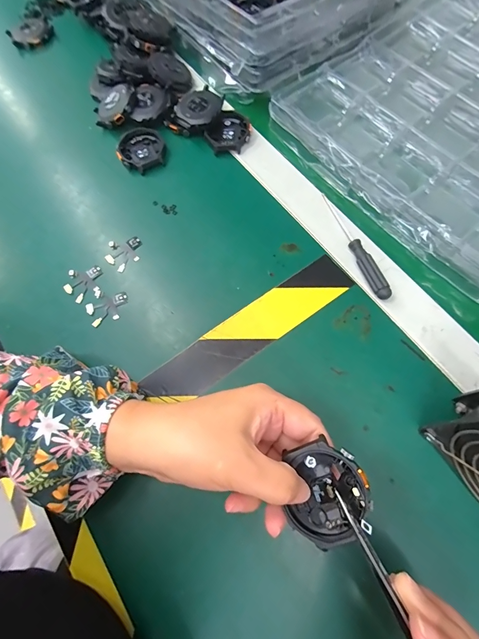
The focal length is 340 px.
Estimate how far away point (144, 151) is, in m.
0.349
